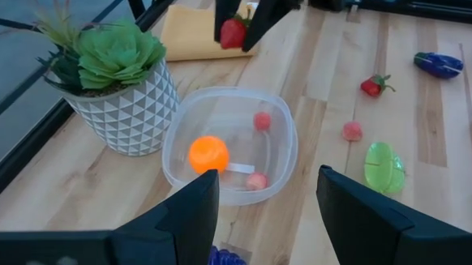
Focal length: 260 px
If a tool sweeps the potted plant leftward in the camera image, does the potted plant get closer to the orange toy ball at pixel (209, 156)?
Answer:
no
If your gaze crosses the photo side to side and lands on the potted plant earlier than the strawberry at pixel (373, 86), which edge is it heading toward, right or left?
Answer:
right
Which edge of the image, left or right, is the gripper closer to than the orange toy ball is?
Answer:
right
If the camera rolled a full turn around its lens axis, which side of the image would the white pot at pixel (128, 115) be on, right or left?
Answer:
left
